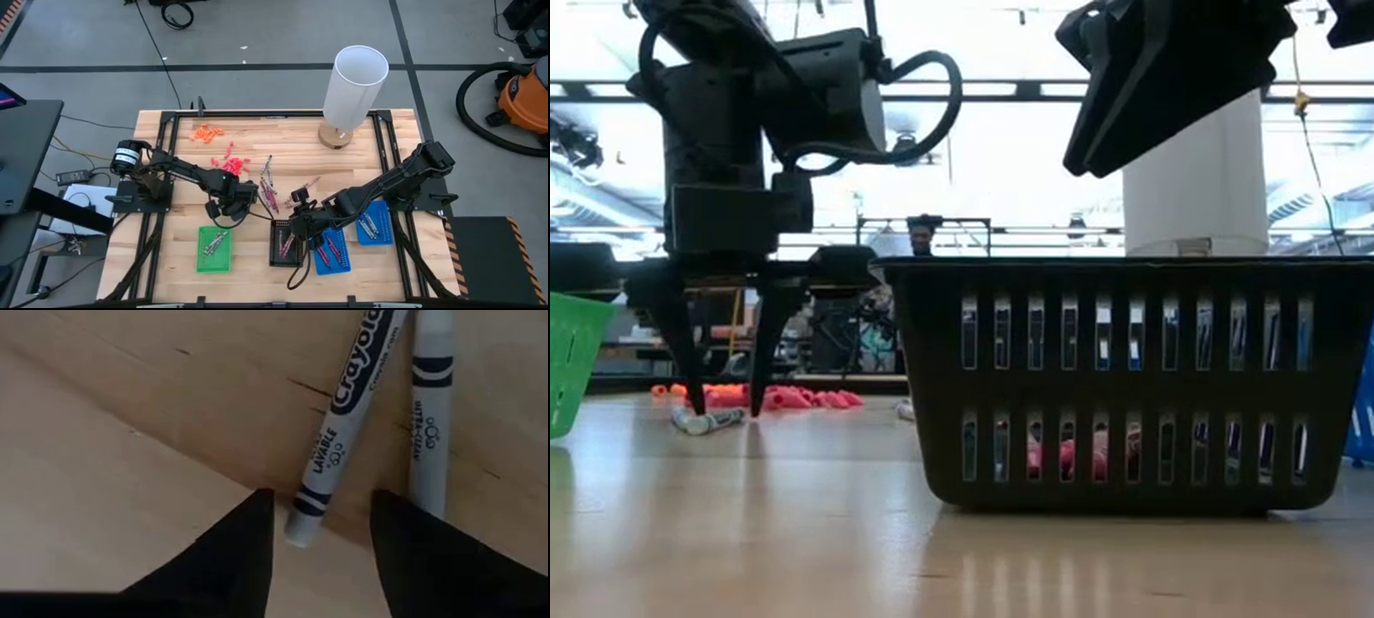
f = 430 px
The silvery-grey crayon @ x=351, y=381, left or right of the fingertips, and how much?
Answer: Approximately 0.3 cm to the right.
which way in the cam pic up or down so the jaws face the silvery-grey crayon @ x=351, y=381
Answer: The answer is up.
